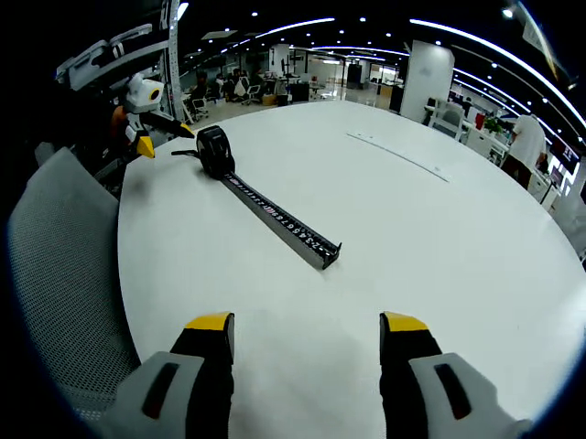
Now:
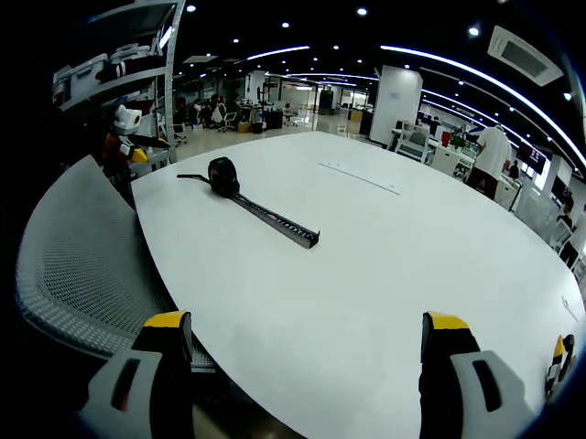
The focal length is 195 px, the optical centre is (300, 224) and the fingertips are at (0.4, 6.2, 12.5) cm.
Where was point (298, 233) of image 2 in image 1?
[306, 243]
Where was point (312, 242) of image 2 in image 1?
[328, 260]
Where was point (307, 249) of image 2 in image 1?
[320, 271]
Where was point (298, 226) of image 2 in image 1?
[307, 229]
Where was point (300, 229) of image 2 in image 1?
[311, 235]
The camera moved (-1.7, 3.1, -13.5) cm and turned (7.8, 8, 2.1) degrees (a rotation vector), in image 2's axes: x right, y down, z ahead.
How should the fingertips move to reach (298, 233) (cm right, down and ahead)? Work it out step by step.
Same point in image 1: (306, 243)
Lens distortion: small
With the camera's turn undone = (306, 243) rotated by (-7.8, -8, -2.1) degrees = (280, 271)
Disparity in y = 271 − 233 = 38 px
Pixels from centre = 271 − 224 = 47 px
Depth = (focal length × move down − pixels from centre × move ahead) / disparity = (195 × 3.1 − 47 × (-13.5)) / 38 = (604.5 − (-634.5)) / 38 = 1239 / 38 = 32.6 cm
Right of the camera = (x − centre x) × depth / focal length = (298 − 300) × 32.6 / 195 = -0.3 cm
Down from the camera = (y − centre y) × depth / focal length = (233 − 224) × 32.6 / 195 = 1.5 cm
From the fingertips = (right, down, depth) − fingertips = (-0.3, 1.5, 32.6) − (0.4, 6.2, 12.5) = (-0.7, -4.7, 20.1) cm
Between the fingers? no
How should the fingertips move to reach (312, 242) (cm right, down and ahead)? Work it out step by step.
Same point in image 1: (328, 260)
Lens distortion: small
With the camera's turn undone = (328, 260) rotated by (-7.8, -8, -2.1) degrees = (303, 287)
Disparity in y = 287 − 242 = 45 px
Pixels from centre = 287 − 224 = 63 px
Depth = (focal length × move down − pixels from centre × move ahead) / disparity = (195 × 3.1 − 63 × (-13.5)) / 45 = (604.5 − (-850.5)) / 45 = 1455 / 45 = 32.3 cm
Right of the camera = (x − centre x) × depth / focal length = (312 − 300) × 32.3 / 195 = 2.0 cm
Down from the camera = (y − centre y) × depth / focal length = (242 − 224) × 32.3 / 195 = 3.0 cm
From the fingertips = (right, down, depth) − fingertips = (2.0, 3.0, 32.3) − (0.4, 6.2, 12.5) = (1.6, -3.2, 19.8) cm
Between the fingers? no
